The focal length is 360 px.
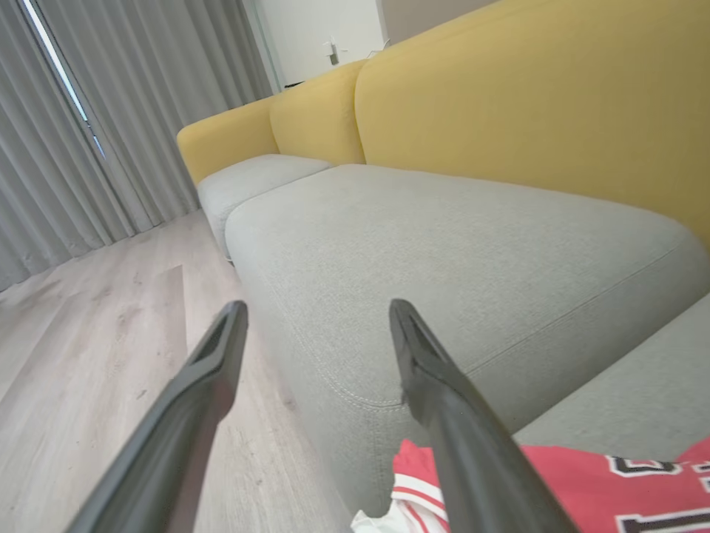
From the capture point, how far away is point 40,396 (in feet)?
3.62

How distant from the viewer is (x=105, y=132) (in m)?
2.64

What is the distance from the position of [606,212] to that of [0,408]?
1.80 m

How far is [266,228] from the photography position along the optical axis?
91.7cm

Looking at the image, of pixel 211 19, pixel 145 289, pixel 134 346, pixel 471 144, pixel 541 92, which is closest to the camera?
pixel 541 92

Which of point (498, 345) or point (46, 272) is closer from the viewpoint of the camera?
point (498, 345)

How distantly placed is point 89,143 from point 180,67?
93.7cm

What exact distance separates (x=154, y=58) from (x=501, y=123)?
2927 millimetres

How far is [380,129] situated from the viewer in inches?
49.67

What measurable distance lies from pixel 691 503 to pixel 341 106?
1.45 m

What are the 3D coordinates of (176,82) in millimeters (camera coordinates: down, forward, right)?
(-1467, 2771, -1416)

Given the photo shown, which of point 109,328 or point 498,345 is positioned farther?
point 109,328

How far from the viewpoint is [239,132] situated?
228.7 centimetres

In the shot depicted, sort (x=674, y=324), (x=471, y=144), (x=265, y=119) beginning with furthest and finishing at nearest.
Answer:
(x=265, y=119) → (x=471, y=144) → (x=674, y=324)

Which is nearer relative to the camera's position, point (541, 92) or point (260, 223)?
point (541, 92)

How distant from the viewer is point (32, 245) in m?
2.60

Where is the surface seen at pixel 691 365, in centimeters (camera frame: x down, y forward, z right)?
(8.2, 31.1, 27.7)

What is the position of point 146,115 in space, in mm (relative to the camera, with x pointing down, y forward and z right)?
(-1204, 2739, -1657)

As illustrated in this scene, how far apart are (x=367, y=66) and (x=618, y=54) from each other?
86.0 centimetres

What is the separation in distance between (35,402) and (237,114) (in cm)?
190.1

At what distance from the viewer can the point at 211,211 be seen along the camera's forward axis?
5.033ft

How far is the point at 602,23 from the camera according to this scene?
585 mm

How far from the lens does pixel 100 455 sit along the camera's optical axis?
81.0cm
